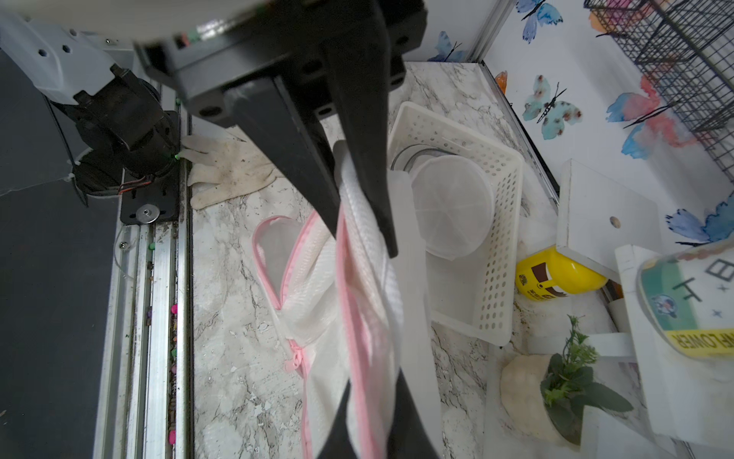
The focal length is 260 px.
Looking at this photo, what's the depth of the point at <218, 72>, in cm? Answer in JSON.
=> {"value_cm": 6.8}
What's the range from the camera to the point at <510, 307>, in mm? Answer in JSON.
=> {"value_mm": 363}
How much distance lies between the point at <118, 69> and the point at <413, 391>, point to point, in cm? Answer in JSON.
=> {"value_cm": 42.4}
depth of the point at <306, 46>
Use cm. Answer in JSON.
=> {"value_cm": 6.8}
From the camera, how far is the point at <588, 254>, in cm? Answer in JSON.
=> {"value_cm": 32.6}
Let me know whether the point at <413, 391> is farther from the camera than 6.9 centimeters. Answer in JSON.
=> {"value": true}
